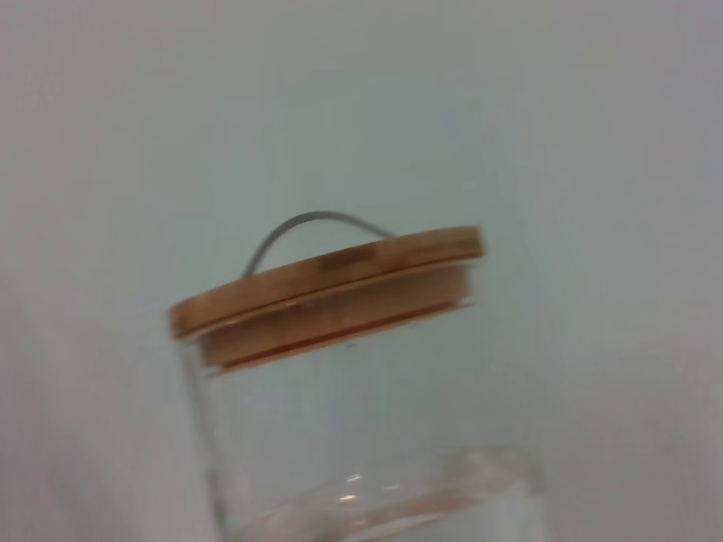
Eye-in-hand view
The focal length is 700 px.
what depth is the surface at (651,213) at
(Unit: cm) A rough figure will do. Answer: It's about 33 centimetres away.
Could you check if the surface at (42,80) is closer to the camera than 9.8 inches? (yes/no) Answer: No.
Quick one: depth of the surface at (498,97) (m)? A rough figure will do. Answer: Approximately 0.36 metres.
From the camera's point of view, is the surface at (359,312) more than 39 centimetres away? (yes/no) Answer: No.
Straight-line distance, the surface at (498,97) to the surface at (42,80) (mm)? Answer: Roughly 259 millimetres.
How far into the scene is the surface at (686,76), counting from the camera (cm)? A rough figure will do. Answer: The surface at (686,76) sits about 33 centimetres away.
